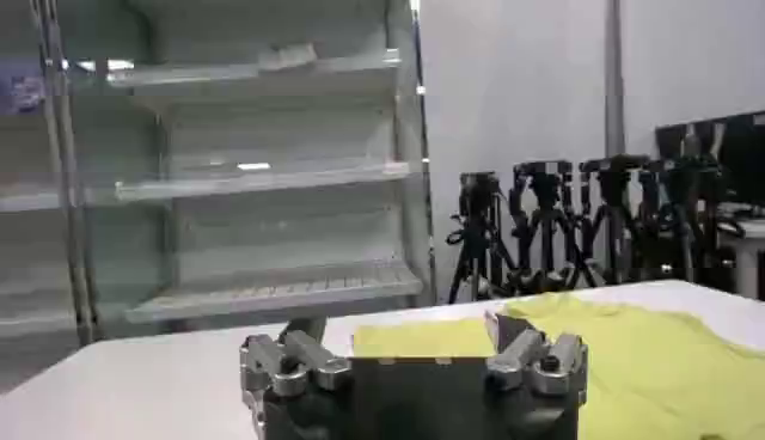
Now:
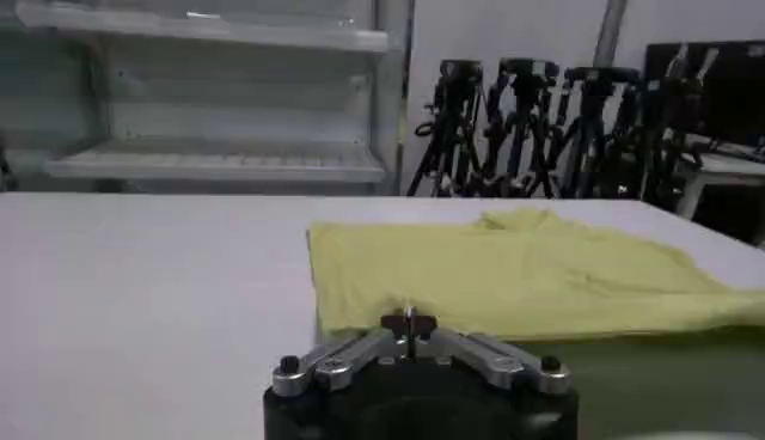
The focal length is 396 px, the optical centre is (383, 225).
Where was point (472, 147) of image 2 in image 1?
[503, 248]
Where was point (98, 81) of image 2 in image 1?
[170, 236]
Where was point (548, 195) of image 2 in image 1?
[591, 284]
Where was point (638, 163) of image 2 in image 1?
[677, 239]
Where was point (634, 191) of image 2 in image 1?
[680, 268]
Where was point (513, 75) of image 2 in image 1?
[529, 178]
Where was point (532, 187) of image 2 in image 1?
[573, 277]
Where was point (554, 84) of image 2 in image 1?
[570, 178]
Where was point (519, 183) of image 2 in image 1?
[558, 276]
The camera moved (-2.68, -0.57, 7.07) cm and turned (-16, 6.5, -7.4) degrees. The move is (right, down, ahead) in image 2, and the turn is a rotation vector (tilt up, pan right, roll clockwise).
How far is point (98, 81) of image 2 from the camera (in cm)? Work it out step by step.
Same point in image 1: (170, 236)
Lens distortion: small
Without the rotation = (170, 236) rotated by (16, -6.5, 7.4) degrees = (105, 85)
Shift in x = 105 - 98 = 7 px, too small to triangulate
Depth by eye ≈ 129.5 cm
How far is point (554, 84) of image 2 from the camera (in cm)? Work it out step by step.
Same point in image 1: (570, 178)
Lens distortion: small
Without the rotation = (570, 178) rotated by (16, -6.5, 7.4) degrees = (539, 87)
Shift in x = 539 - 554 = -15 px
Pixels from centre = 539 - 383 = 156 px
Depth = (focal length * move right - pixels from centre * move ahead) / shift = (396 * (-2.68) - 156 * 7.07) / (-15) = (-1061.28 - 1102.92) / (-15) = -2164.2 / (-15) = 144.3 cm
